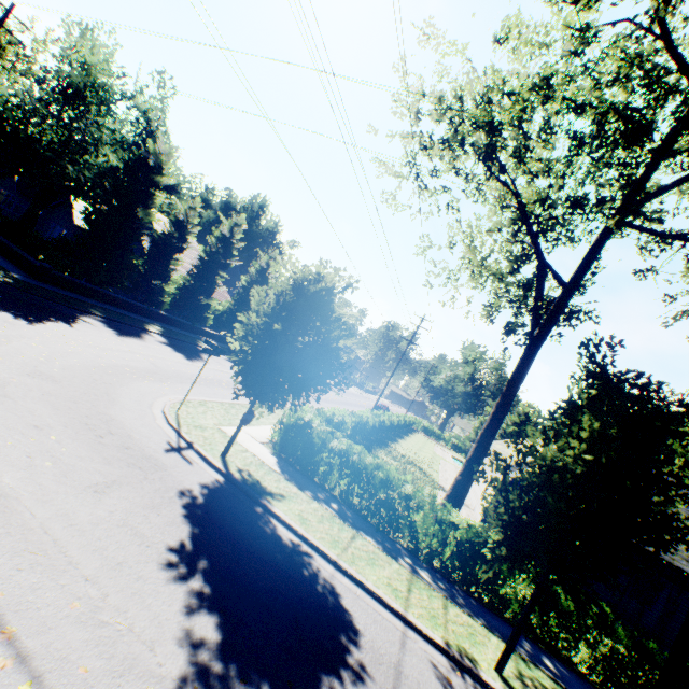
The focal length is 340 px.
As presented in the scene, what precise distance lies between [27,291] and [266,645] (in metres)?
17.4

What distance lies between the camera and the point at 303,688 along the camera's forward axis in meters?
4.66

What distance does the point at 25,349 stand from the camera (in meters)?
9.77

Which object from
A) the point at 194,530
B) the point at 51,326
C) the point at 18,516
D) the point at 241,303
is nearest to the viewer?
the point at 18,516

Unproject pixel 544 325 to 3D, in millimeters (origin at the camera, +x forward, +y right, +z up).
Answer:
(13086, 7586, 716)

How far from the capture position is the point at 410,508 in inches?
414

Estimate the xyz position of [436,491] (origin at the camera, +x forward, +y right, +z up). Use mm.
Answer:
(21391, 5715, -9124)

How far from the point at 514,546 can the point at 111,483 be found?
27.3ft

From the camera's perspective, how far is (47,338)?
11.4 meters

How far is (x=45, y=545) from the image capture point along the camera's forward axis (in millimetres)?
4629

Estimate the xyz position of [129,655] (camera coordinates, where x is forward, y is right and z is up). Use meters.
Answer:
(3.93, -2.45, -3.54)

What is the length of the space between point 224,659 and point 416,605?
502 cm

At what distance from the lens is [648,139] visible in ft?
33.6

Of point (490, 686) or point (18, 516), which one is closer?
point (18, 516)

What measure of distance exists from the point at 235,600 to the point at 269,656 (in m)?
0.96

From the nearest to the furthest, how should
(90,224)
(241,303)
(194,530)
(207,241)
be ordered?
(194,530)
(90,224)
(241,303)
(207,241)

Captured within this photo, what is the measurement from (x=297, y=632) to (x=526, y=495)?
5284 millimetres

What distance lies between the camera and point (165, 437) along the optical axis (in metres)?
9.23

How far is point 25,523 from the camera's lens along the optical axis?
15.6 feet

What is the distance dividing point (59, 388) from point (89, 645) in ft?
22.9

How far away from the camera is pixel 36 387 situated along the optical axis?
8.20 meters

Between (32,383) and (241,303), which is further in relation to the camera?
(241,303)

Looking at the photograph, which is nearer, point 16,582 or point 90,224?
point 16,582
